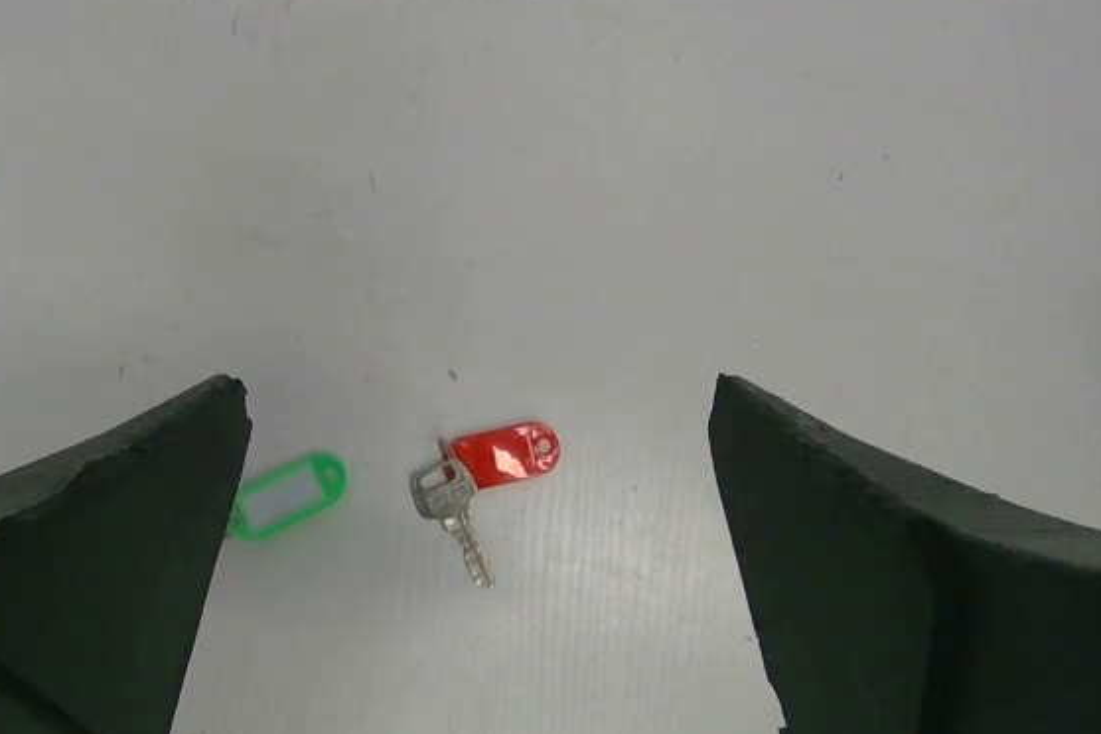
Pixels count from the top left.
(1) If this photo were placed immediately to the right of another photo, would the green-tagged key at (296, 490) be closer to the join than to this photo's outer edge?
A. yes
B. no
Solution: A
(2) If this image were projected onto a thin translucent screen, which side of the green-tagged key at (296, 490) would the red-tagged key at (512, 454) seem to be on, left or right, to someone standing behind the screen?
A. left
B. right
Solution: A
